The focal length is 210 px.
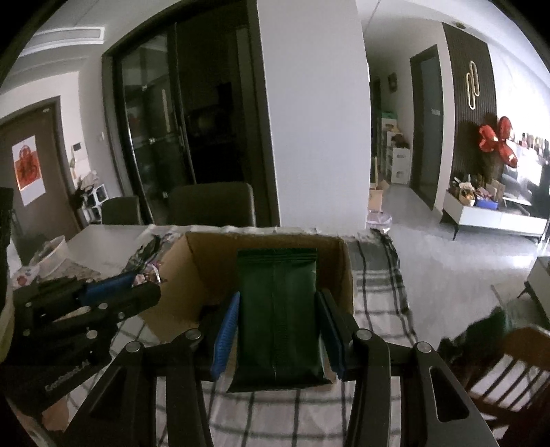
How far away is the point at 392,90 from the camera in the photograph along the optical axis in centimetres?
276.2

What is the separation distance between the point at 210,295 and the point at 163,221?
1.858 metres

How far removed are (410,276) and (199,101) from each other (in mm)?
1990

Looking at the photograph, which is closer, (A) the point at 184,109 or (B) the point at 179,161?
(A) the point at 184,109

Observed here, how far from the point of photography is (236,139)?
1.386 meters

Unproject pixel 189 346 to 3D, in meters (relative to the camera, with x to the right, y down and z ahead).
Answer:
(-0.033, 0.041, 0.067)

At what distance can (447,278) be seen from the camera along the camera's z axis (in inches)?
47.14

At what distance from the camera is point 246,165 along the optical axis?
1477mm

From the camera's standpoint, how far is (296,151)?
46.43 inches

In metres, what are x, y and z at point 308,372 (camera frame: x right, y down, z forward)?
(0.015, 0.067, 0.088)

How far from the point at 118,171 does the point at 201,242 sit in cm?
193.0

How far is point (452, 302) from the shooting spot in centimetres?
101.8

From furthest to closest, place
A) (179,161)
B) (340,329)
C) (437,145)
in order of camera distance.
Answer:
1. (437,145)
2. (179,161)
3. (340,329)

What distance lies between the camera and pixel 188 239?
0.985 feet

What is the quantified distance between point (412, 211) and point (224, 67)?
236.4cm

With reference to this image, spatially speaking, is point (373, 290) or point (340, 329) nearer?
point (340, 329)

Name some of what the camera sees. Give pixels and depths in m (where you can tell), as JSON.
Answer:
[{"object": "white bowl", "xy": [51, 251]}, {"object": "dark green snack packet", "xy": [278, 309], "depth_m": 0.106}, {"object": "wooden chair", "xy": [508, 371]}]

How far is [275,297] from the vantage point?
0.111 meters
